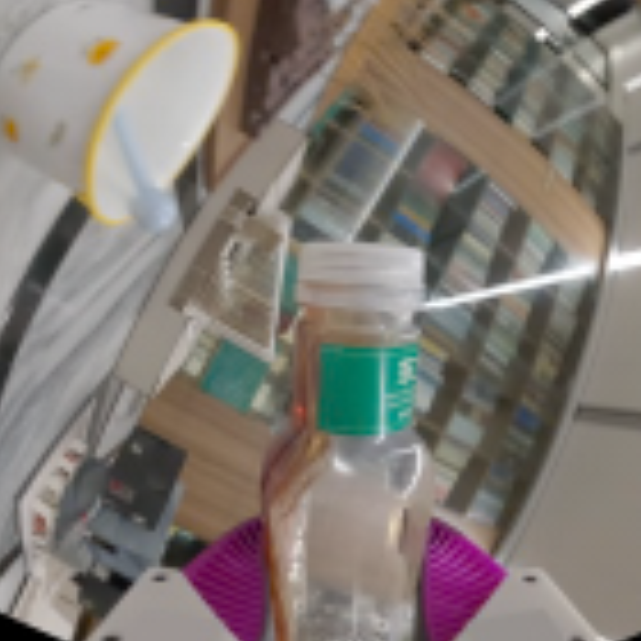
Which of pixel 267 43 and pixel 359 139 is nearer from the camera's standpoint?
pixel 267 43

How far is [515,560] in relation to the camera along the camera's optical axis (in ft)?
7.787

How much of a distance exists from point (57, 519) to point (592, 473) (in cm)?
302.7

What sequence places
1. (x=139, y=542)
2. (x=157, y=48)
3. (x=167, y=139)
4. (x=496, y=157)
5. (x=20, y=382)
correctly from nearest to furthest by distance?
(x=157, y=48), (x=167, y=139), (x=20, y=382), (x=139, y=542), (x=496, y=157)

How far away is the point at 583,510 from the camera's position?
210.4 centimetres

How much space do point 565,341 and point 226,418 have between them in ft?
8.471

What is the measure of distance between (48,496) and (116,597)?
20.0 cm

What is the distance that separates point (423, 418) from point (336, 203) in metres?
1.413

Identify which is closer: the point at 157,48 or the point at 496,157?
the point at 157,48

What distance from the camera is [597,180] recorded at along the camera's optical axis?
3.201 metres

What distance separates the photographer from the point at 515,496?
2.530m

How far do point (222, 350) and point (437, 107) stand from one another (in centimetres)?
230.7

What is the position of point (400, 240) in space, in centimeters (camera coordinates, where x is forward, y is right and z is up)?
(242.0, 48.9, 50.4)

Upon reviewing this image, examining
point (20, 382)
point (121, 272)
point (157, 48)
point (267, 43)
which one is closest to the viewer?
point (157, 48)

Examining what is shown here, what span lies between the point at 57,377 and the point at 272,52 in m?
0.416

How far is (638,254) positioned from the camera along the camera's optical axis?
2650 millimetres

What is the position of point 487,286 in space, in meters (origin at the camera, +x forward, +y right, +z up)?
(2.570, 1.133, 0.254)

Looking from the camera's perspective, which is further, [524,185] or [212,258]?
[524,185]

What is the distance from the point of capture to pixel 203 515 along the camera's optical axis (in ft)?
6.398

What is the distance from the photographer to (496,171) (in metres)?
2.711

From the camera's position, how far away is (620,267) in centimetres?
281.2

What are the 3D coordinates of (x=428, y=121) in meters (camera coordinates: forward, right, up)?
(2.583, 0.750, 1.469)

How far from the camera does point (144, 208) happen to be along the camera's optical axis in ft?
0.549
